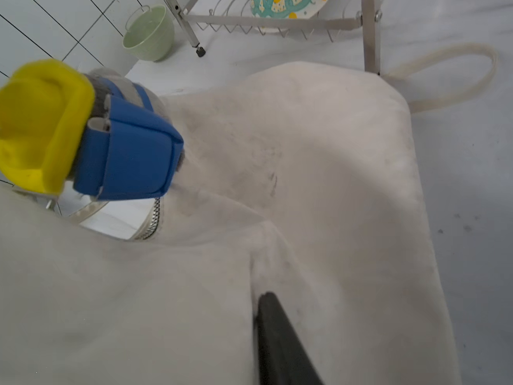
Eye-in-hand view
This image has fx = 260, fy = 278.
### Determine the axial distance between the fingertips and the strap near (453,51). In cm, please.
about 23.7 centimeters

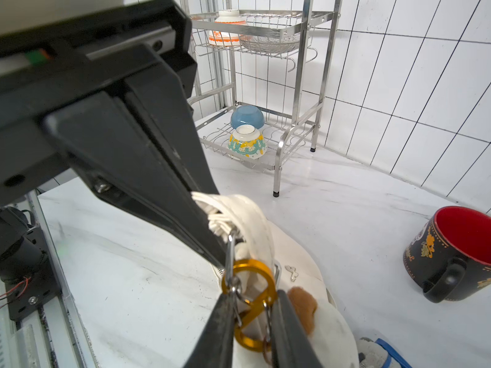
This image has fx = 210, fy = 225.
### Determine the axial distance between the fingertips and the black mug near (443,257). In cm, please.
about 17.0 centimeters

